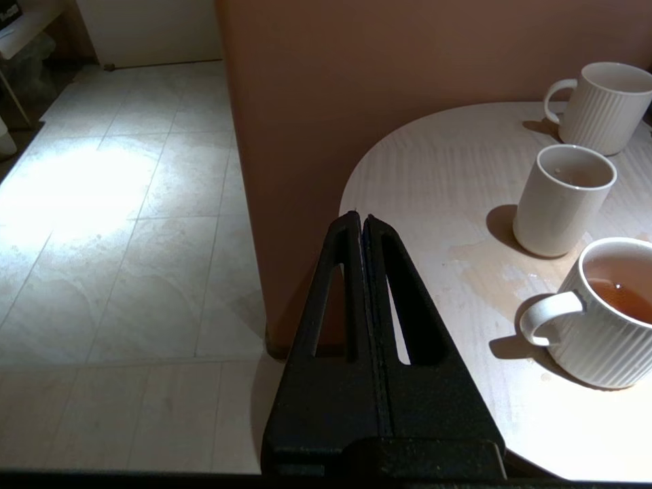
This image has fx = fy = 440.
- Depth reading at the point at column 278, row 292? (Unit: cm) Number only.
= 102.4
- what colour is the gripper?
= black
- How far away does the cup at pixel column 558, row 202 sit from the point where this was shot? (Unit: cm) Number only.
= 41.2
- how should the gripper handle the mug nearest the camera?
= Grip it firmly and keep it upright and level, since there's liquid inside.
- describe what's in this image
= A black gripper points toward a round-edged light table with three white cups on it, next to a reddish-brown wall and a pale tiled floor.
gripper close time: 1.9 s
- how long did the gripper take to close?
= 1.9 s
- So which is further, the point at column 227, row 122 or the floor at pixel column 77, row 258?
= point at column 227, row 122
